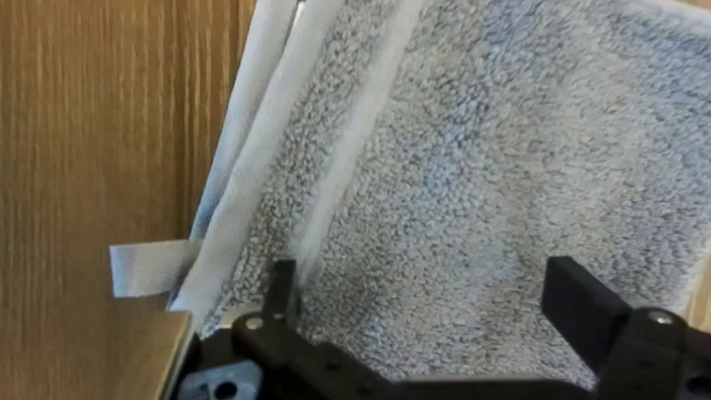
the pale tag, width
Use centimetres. Roughly 1.9 cm.
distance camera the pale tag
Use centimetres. Roughly 16.3 cm.
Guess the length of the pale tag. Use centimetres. Roughly 2.8 cm.
